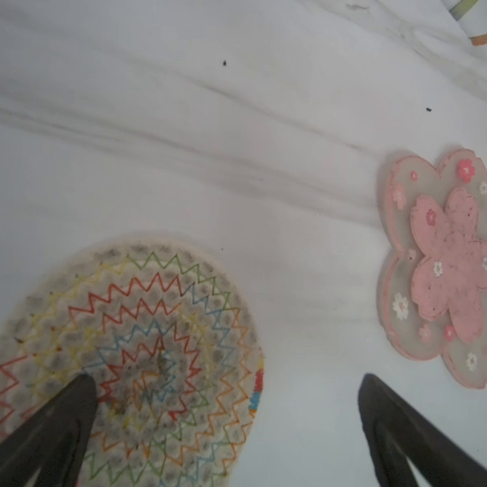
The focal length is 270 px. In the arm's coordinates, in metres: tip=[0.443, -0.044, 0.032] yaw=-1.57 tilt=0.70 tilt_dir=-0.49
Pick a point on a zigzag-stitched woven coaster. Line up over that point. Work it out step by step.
Zigzag-stitched woven coaster: at (137, 316)
Spot straight below the gripper: (202, 371)
Error right in the image ≈ -0.028 m
Error up in the image ≈ 0.023 m
Image right, in the arm's axes = (cos(yaw), sin(yaw)) = (cos(-1.57), sin(-1.57)) = (0.001, -1.000)
Image up, in the arm's axes = (-sin(yaw), cos(yaw)) = (1.000, 0.001)
Move = error right · image right + error up · image up = -0.028 · (0.001, -1.000) + 0.023 · (1.000, 0.001) = (0.023, 0.028) m
Goal = tip + move = (0.443, -0.044) + (0.023, 0.028) = (0.466, -0.016) m
Length of the move = √(0.023² + 0.028²) = 0.036 m
Lined up before moving (within 0.02 m)? 0.036 ≥ 0.02, so no
